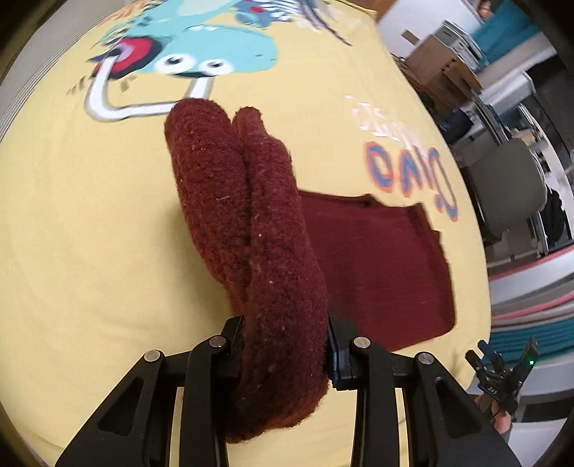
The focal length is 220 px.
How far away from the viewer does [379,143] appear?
0.37 m

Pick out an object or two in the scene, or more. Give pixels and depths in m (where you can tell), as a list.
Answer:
- yellow bedspread (89, 234)
- dark red knitted garment (373, 266): 0.269 m

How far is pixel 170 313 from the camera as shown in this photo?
184mm

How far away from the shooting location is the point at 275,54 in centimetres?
36.4

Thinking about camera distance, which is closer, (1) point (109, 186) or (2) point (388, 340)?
(1) point (109, 186)

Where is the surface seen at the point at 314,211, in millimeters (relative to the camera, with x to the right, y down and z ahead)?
(29, -37, 263)

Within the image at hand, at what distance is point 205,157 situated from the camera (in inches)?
3.58

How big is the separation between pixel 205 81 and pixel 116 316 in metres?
0.36

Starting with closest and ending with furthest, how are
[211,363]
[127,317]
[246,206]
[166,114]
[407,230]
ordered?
[211,363] → [246,206] → [127,317] → [166,114] → [407,230]

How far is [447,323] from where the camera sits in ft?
0.99

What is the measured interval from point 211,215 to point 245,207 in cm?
1.5

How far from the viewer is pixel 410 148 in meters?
0.43

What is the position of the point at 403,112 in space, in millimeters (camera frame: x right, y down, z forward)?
(326, -376, 494)

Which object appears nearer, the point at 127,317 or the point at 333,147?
the point at 127,317

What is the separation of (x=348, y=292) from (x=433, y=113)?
183.7cm

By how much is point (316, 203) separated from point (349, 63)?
55.8 centimetres

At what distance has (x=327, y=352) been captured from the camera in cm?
7.5

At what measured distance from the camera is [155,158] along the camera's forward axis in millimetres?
212
